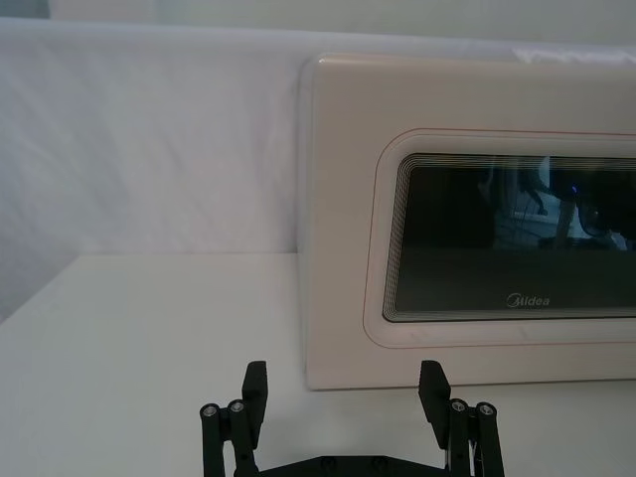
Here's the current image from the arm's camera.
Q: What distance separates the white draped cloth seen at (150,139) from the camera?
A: It's about 19.7 inches away.
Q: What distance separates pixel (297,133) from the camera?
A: It's about 20.0 inches away.
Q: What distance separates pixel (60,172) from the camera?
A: It's about 19.8 inches away.
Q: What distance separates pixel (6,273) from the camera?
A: It's about 21.6 inches away.
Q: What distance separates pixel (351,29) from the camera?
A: It's about 22.3 inches away.
